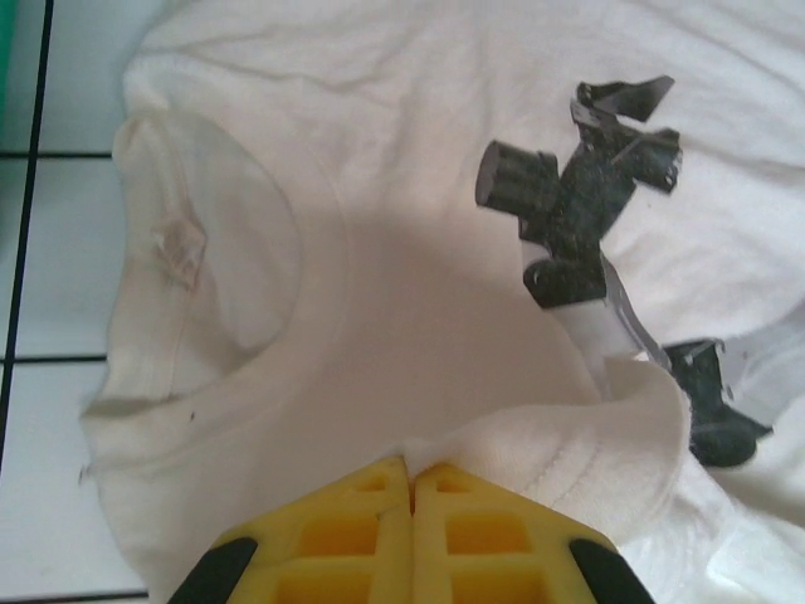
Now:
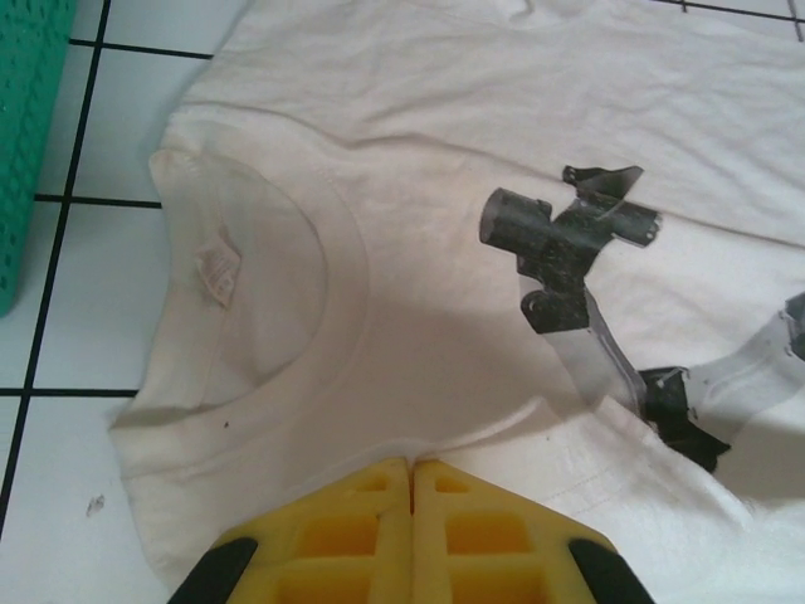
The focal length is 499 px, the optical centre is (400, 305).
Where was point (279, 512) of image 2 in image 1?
on the gripper
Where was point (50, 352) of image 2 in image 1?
[29, 319]
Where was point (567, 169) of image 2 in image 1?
[583, 86]
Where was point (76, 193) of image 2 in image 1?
[41, 148]
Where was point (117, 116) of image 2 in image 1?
[78, 60]
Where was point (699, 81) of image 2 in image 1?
out of view
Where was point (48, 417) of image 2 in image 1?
[32, 384]
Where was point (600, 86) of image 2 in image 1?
out of view
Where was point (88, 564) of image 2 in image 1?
[83, 529]
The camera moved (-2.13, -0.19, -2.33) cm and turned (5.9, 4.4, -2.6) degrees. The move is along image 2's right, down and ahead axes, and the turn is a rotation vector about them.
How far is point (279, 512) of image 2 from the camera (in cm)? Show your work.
Match in image 1: it moves with the camera, so can't triangulate
Depth by eye ~ 7.2 cm
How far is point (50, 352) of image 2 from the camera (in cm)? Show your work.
Match in image 1: (29, 319)
Lens distortion: small
Without the rotation = (29, 319) rotated by (-5.9, -4.4, 2.6) degrees = (-39, 354)
Parallax in x = -39 - 50 = -89 px
Pixels from centre = -39 - 400 = -439 px
Depth = (focal length * move right - pixels from centre * move ahead) / parallax = (499 * (-2.13) - (-439) * (-2.33)) / (-89) = (-1062.87 - 1022.87) / (-89) = -2085.74 / (-89) = 23.4 cm
